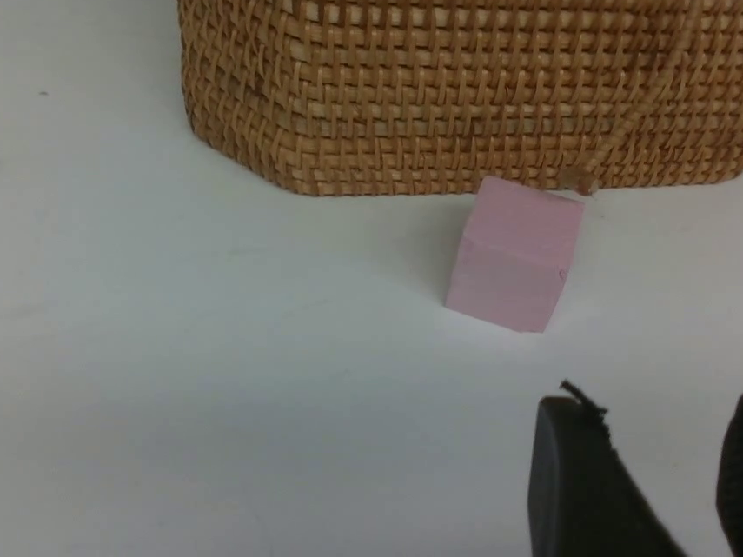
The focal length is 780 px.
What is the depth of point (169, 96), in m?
0.34
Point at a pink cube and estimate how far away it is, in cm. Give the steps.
Pixel: (526, 221)
Edges: (495, 323), (534, 189)
Span in pixels = √((534 − 495)² + (323 − 189)²) = 140 px
Real span ≈ 4.7 cm
Depth = focal length × real span ÷ span in pixels = 780 × 4.7 ÷ 140 = 26.2 cm
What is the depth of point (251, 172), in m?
0.31
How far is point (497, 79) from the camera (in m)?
0.27
